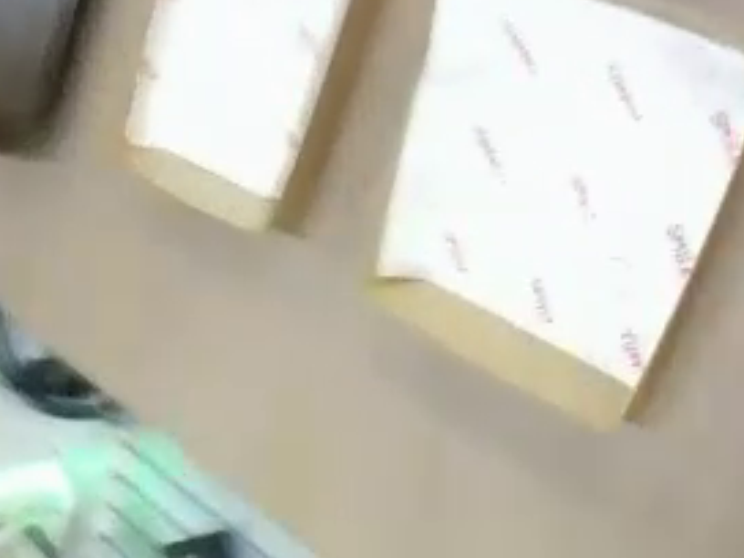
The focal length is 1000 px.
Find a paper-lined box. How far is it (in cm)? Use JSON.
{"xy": [575, 140], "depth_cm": 37.0}
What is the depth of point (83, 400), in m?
0.78
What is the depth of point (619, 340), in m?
0.37
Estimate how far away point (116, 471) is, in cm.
77.8
